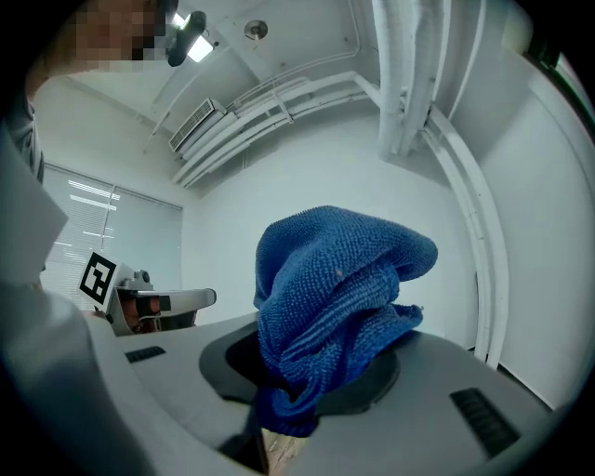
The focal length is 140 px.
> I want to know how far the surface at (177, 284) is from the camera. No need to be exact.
Approximately 1.51m.
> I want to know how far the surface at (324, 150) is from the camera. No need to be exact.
Approximately 1.37m.
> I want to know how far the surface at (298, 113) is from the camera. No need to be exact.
Approximately 1.24m.
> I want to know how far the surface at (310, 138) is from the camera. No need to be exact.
Approximately 1.47m.
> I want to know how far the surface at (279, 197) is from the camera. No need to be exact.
Approximately 1.48m.
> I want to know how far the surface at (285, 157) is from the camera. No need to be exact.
Approximately 1.55m.
